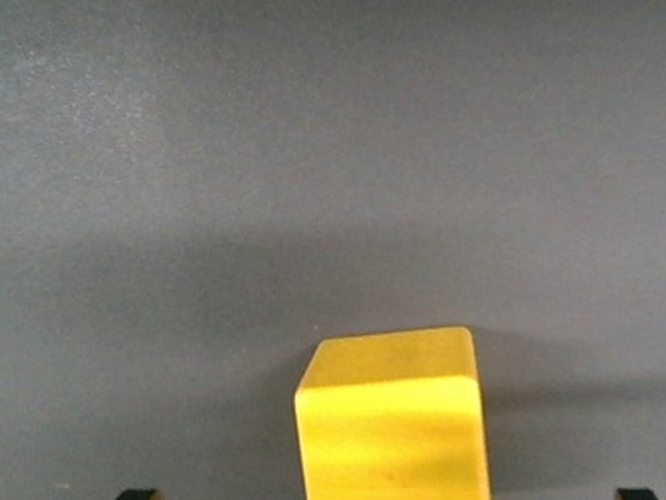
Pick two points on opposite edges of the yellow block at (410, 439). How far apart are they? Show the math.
Actual size ≈ 4.6 cm
Edges: (301, 450), (483, 433)
Apparent size = √((483 - 301)² + (450 - 433)²) = 183 px
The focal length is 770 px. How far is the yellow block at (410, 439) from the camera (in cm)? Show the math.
Depth = focal length · actual size / apparent size = 770 · 4.6 / 183 = 19.4 cm
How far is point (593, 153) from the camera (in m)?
0.236
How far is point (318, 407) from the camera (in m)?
0.193
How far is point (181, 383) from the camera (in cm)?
24.9
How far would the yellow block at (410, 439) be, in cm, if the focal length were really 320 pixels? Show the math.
Depth = focal length · actual size / apparent size = 320 · 4.6 / 183 = 8.0 cm
